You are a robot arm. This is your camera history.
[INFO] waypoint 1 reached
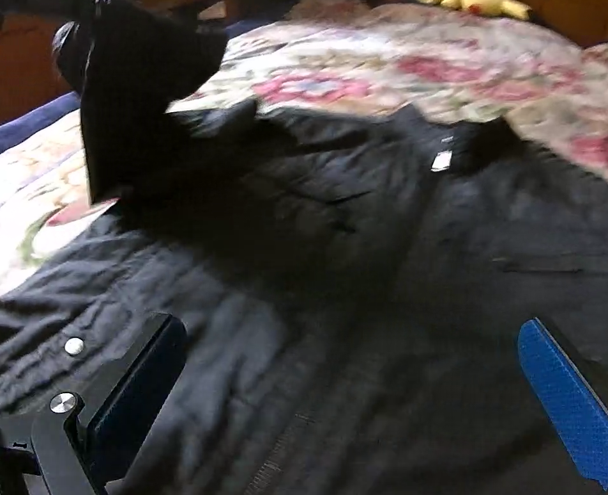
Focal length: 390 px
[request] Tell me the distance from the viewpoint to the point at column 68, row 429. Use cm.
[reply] 6.6
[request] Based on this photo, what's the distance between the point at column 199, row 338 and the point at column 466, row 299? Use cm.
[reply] 18.0
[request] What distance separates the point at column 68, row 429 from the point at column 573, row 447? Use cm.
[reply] 11.4
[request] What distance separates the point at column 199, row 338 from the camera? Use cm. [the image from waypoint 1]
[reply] 23.5
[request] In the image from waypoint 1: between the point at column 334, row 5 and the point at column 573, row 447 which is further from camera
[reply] point at column 334, row 5
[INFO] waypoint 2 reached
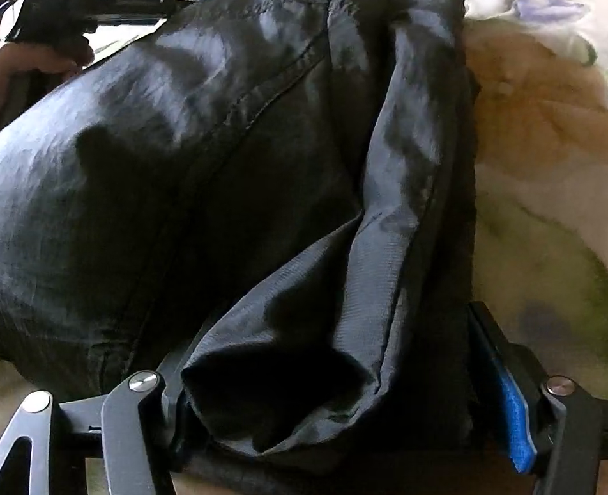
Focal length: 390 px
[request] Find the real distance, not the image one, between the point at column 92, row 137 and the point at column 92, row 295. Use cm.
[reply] 4.9
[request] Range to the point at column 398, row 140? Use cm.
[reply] 11.1
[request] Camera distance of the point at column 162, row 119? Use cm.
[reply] 12.4
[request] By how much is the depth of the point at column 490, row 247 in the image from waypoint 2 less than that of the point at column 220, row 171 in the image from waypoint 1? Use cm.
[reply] 24.3
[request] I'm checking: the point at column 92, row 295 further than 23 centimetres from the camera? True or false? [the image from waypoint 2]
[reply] False
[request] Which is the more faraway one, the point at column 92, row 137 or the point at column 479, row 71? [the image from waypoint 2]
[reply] point at column 479, row 71
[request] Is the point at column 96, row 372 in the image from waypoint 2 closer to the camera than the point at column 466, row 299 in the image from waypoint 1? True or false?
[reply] True
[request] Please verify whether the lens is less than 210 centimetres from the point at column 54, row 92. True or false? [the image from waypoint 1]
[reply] True
